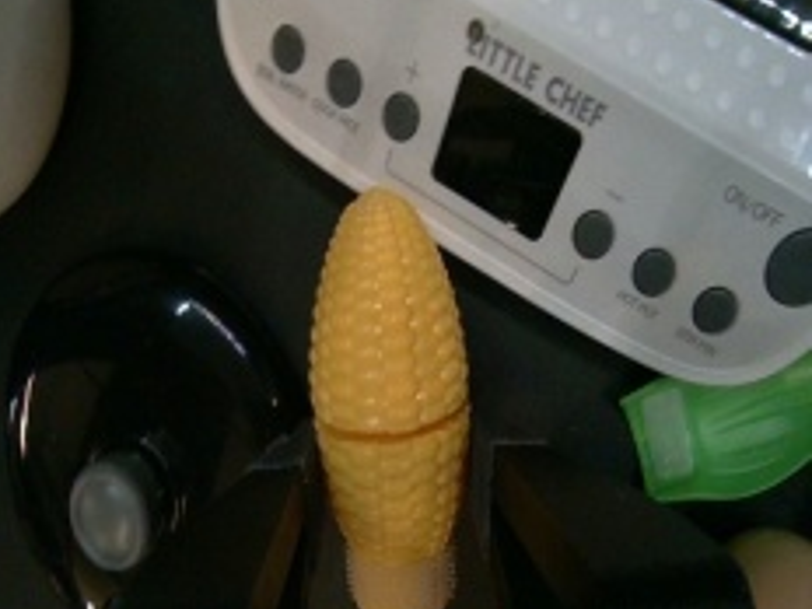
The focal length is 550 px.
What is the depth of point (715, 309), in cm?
11.2
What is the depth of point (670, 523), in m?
0.084
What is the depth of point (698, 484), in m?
0.139
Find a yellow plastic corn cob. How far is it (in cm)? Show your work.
Location: (390, 400)
Endpoints: (316, 407), (467, 407)
Apparent size = 467 − 316 = 151 px
Physical size ≈ 3.3 cm
Depth = focal length × physical size ÷ apparent size = 550 × 3.3 ÷ 151 = 12.0 cm
